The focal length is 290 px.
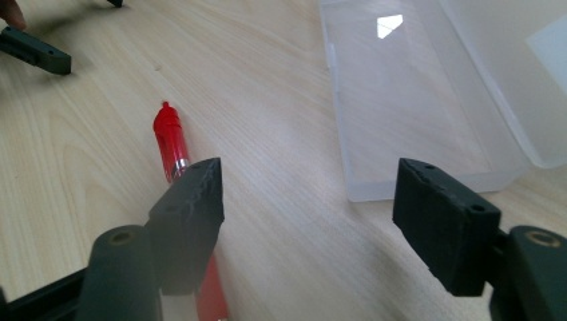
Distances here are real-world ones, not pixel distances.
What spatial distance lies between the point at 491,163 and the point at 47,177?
0.246 metres

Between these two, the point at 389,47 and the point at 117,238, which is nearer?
the point at 117,238

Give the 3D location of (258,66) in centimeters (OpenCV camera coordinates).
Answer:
(-1.6, -6.6, 20.1)

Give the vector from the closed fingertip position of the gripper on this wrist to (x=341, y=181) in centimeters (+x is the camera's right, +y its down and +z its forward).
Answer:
(2.0, 0.2, 3.2)

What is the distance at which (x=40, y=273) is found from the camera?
14.2 cm

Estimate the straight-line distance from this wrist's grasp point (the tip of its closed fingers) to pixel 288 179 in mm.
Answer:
37

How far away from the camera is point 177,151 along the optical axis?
0.157 m

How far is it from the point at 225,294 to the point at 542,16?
0.250 meters

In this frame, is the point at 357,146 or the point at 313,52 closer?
the point at 357,146

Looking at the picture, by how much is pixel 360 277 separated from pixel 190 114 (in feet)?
0.449

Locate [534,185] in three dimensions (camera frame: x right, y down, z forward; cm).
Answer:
(11.3, 1.1, 12.9)

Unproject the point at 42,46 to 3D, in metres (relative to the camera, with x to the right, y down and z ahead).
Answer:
(-0.175, -0.084, 0.210)

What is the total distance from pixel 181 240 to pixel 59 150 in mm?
170

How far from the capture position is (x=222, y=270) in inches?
5.09

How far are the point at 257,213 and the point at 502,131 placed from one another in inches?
5.11

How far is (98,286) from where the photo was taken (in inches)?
2.04

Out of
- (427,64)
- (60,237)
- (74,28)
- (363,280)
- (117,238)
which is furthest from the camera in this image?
(74,28)

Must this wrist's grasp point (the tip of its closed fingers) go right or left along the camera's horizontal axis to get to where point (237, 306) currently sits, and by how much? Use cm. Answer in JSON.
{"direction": "left", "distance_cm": 2.8}

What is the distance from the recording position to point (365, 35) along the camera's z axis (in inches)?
7.88

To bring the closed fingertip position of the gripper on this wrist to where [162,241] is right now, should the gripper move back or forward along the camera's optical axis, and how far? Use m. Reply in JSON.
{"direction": "back", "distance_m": 0.044}

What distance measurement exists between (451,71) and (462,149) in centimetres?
5.6

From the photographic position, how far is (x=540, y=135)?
5.57 inches

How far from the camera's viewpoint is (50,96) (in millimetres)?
218

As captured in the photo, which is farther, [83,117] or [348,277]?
[83,117]

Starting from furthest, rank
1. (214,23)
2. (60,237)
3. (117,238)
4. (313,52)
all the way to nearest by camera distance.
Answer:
1. (214,23)
2. (313,52)
3. (60,237)
4. (117,238)

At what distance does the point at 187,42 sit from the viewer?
23.0 centimetres

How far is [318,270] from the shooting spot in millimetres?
124
